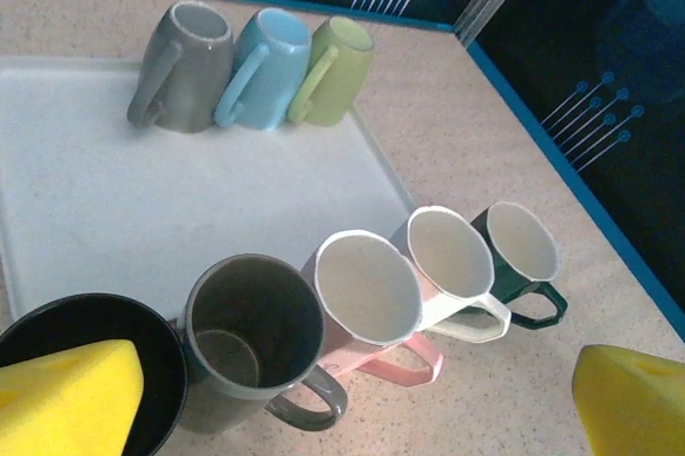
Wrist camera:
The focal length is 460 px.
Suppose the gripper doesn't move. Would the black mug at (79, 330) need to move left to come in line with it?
no
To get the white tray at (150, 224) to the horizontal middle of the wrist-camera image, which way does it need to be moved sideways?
right
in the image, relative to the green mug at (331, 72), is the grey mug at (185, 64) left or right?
left
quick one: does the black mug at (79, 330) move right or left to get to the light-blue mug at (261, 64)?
right
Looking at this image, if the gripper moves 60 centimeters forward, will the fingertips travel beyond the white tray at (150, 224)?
yes
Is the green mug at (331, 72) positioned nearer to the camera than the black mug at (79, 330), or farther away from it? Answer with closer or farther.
farther
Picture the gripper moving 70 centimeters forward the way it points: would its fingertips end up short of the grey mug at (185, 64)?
no
